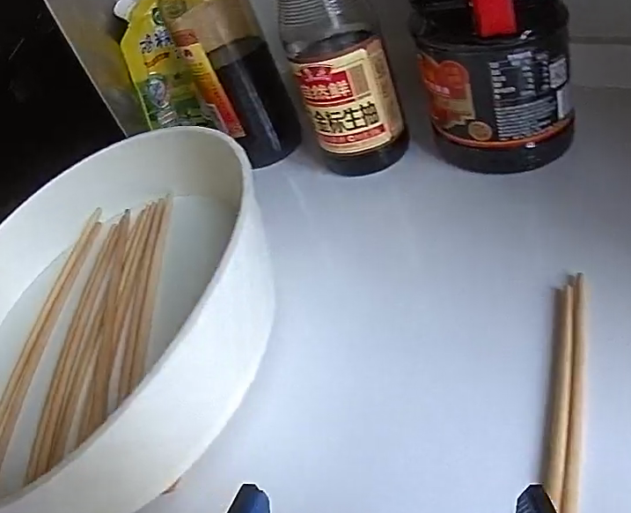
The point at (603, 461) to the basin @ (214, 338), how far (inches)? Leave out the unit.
7.1

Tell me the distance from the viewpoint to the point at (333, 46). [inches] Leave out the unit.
12.8

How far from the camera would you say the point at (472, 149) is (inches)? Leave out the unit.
13.5

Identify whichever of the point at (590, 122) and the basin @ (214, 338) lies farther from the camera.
point at (590, 122)

